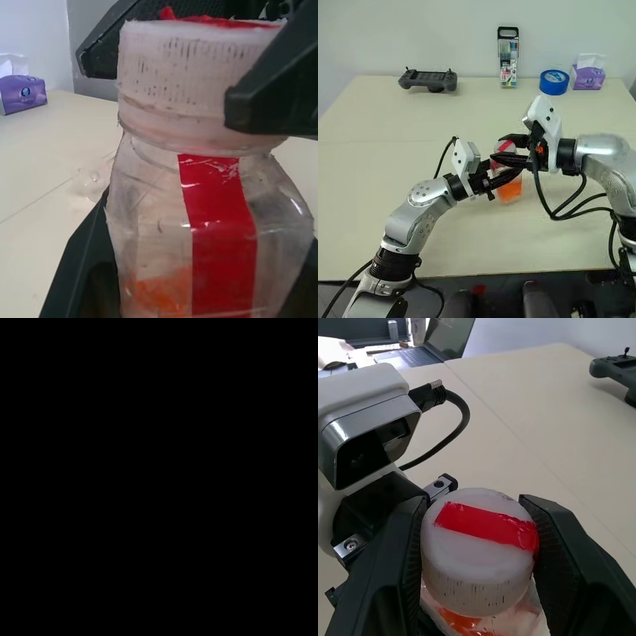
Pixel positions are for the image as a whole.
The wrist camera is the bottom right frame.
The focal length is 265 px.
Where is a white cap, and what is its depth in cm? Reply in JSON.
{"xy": [475, 566], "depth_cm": 7.4}
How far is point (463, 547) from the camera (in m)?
0.078
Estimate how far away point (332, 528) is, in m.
0.153
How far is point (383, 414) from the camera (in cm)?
10.7
